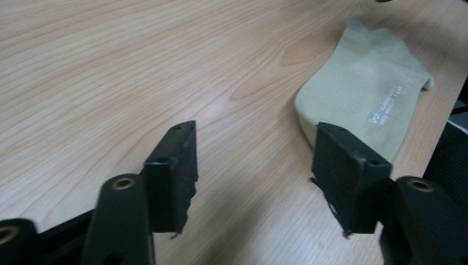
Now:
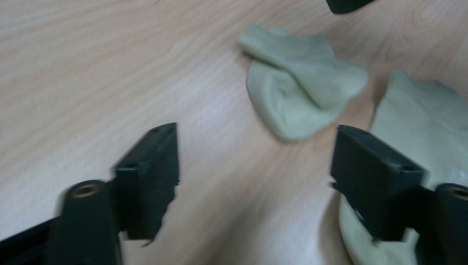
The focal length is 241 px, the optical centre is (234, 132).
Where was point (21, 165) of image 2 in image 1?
[35, 42]
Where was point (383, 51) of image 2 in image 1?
[347, 12]
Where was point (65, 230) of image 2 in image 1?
on the gripper
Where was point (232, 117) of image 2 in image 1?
[214, 36]
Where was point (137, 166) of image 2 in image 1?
on the gripper
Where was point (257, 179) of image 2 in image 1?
[231, 76]
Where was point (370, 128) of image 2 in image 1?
[329, 58]
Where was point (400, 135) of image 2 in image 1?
[353, 64]
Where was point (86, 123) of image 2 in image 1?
[91, 24]
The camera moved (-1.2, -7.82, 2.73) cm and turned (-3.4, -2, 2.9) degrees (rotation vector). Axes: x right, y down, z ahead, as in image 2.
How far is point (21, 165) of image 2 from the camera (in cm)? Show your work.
In image 1: (35, 42)
Lens distortion: small
With the camera's turn undone = (35, 42) rotated by (3.4, 2, -2.9) degrees = (40, 38)
Parallax in y = 38 - 165 = -127 px
Pixels from centre = 38 - 132 = -94 px
Depth = (focal length * move down - pixels from centre * move ahead) / parallax = (241 * (-7.82) - (-94) * 2.73) / (-127) = (-1884.62 - (-256.62)) / (-127) = -1628 / (-127) = 12.8 cm
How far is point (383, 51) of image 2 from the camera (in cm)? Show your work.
In image 1: (347, 12)
Lens distortion: small
With the camera's turn undone = (347, 12) rotated by (3.4, 2, -2.9) degrees = (354, -15)
Parallax in y = -15 - 51 = -66 px
Pixels from centre = -15 - 132 = -147 px
Depth = (focal length * move down - pixels from centre * move ahead) / parallax = (241 * (-7.82) - (-147) * 2.73) / (-66) = (-1884.62 - (-401.31)) / (-66) = -1483.31 / (-66) = 22.5 cm
